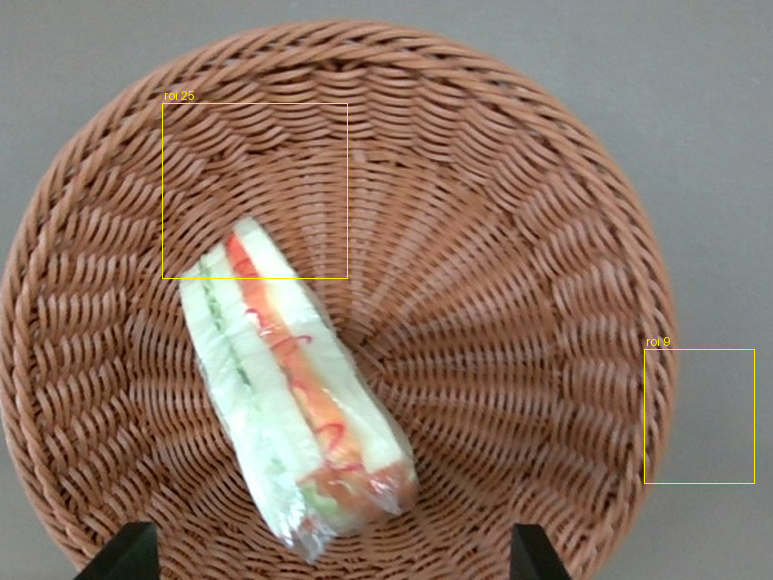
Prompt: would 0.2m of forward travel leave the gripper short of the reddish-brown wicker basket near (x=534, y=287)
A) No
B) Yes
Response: A)

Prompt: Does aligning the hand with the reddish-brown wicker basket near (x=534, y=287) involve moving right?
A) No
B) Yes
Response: B)

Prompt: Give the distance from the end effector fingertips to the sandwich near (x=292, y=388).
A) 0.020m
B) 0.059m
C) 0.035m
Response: B)

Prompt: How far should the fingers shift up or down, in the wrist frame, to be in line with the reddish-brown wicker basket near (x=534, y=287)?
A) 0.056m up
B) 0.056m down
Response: A)

